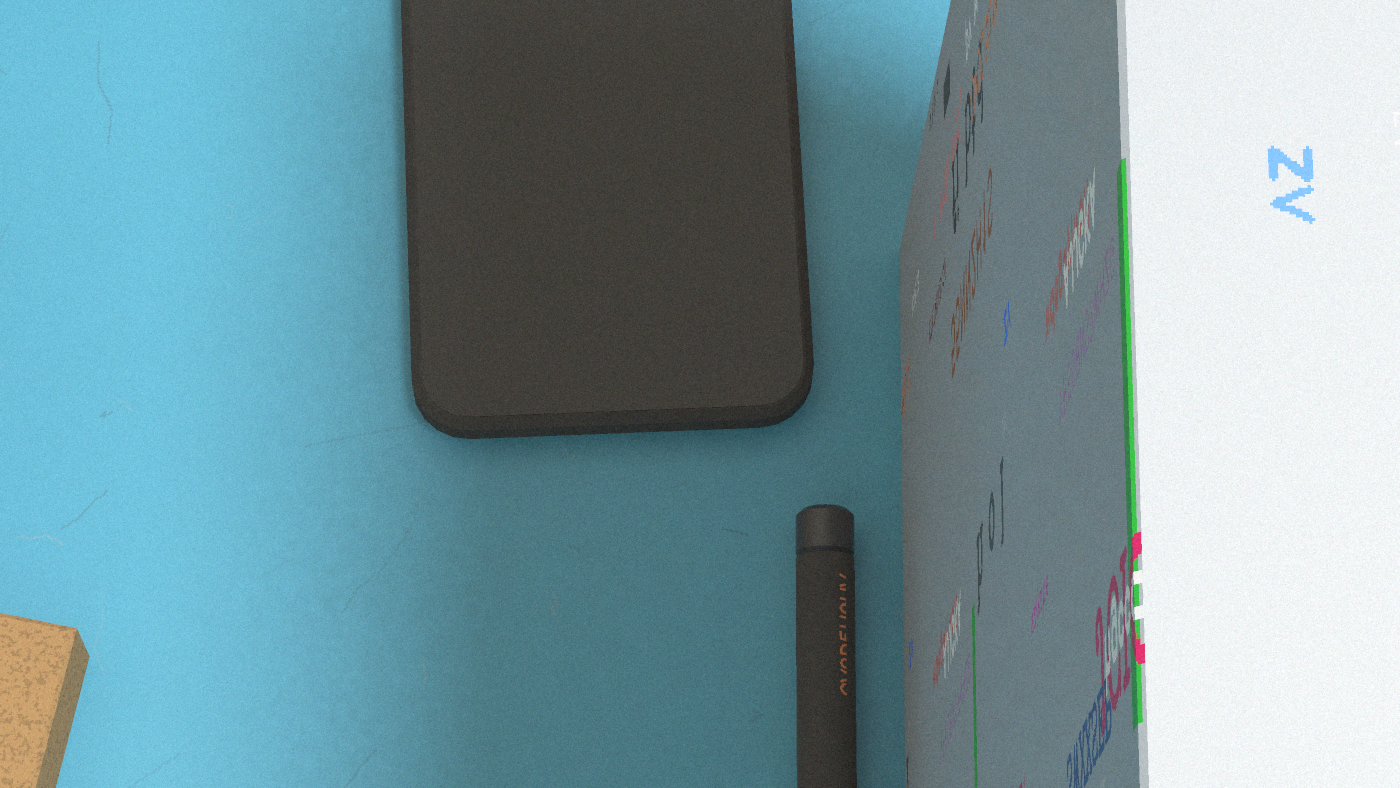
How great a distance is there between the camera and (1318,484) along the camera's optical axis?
1.337 feet

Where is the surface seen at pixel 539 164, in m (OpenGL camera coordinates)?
(-0.029, 0.041, -0.734)

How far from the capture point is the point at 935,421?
652mm

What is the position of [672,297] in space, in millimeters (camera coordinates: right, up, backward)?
(-5, 17, -726)

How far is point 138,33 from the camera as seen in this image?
29.47 inches

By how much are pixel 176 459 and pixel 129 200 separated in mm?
50

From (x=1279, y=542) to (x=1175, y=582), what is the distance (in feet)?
0.037

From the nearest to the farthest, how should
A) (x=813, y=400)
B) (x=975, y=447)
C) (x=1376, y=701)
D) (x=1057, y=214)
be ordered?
(x=1376, y=701)
(x=1057, y=214)
(x=975, y=447)
(x=813, y=400)

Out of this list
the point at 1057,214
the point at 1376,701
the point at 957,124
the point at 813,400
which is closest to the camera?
the point at 1376,701

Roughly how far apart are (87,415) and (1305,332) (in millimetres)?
356

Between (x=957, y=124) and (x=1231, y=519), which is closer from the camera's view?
(x=1231, y=519)

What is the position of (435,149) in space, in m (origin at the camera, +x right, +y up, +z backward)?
(-0.048, 0.044, -0.734)

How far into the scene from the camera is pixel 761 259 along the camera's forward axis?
0.729 m

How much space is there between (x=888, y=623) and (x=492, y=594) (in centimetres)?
7.0

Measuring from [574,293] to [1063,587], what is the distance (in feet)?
0.886

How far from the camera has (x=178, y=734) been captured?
70.7cm

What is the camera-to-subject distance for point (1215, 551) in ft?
1.329

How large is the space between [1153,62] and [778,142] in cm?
31.6

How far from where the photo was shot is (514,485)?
72.3 centimetres

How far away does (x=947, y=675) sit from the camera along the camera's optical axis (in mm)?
623

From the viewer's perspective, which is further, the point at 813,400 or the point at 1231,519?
the point at 813,400

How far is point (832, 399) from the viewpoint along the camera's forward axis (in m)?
0.729

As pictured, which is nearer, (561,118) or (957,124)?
(957,124)
